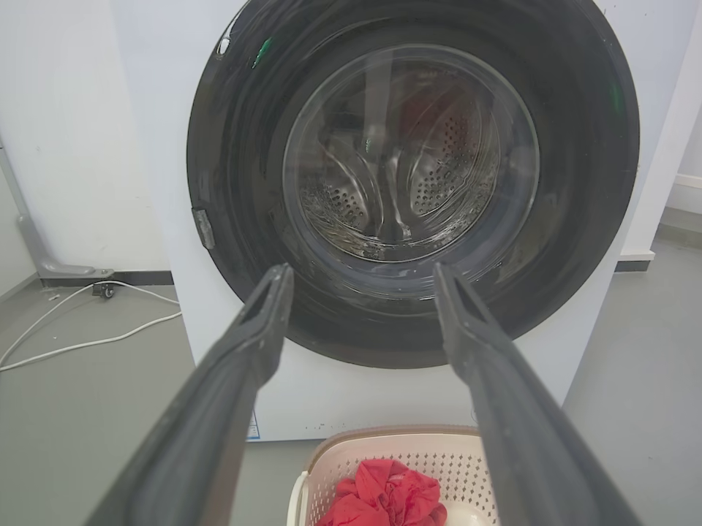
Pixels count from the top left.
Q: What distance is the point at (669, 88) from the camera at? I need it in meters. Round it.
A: 0.37 m
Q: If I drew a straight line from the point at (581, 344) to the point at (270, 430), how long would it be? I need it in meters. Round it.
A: 0.54 m
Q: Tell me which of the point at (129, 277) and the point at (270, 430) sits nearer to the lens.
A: the point at (270, 430)
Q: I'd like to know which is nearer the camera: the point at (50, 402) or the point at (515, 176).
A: the point at (515, 176)
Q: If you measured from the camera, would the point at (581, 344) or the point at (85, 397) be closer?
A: the point at (581, 344)
